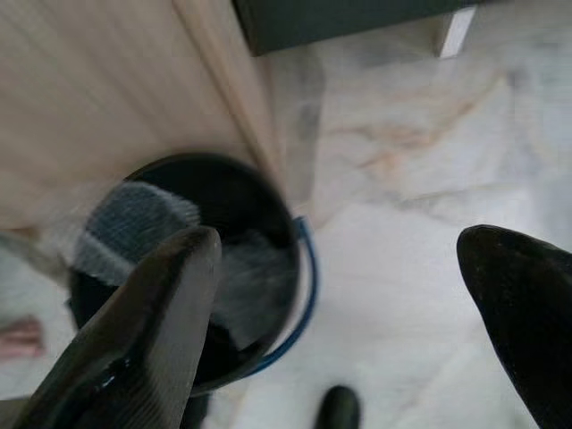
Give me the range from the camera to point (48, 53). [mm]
322 mm.
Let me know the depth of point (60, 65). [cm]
33.6 cm.
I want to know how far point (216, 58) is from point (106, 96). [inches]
5.0 in.
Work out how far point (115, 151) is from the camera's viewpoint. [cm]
47.8 cm.
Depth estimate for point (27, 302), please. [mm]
754 mm.
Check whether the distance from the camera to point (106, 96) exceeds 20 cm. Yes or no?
Yes.
